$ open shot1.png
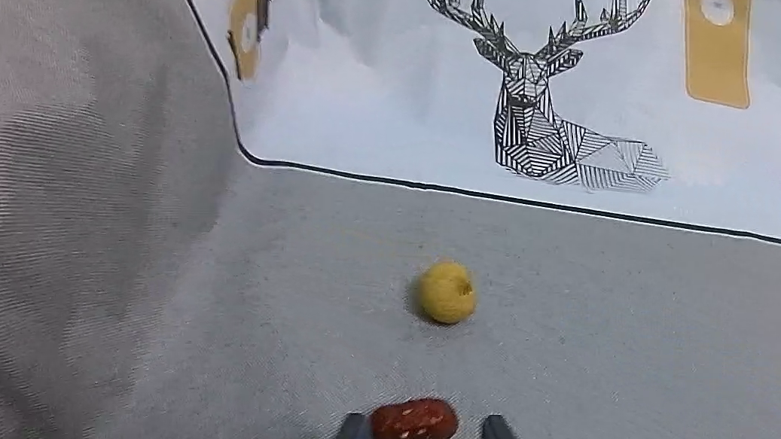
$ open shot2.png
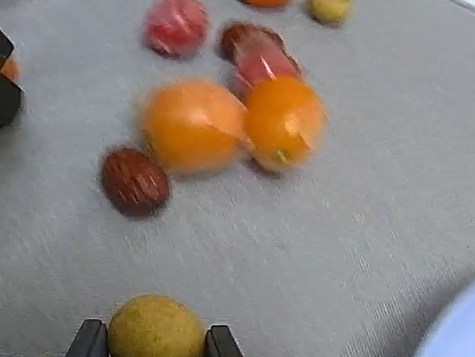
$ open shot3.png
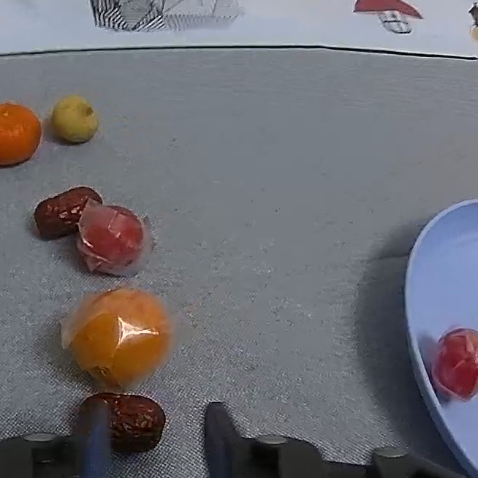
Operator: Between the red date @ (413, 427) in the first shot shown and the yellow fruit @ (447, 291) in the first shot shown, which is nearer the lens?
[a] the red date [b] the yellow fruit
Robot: a
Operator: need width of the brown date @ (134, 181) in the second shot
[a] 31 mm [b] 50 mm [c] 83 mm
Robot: a
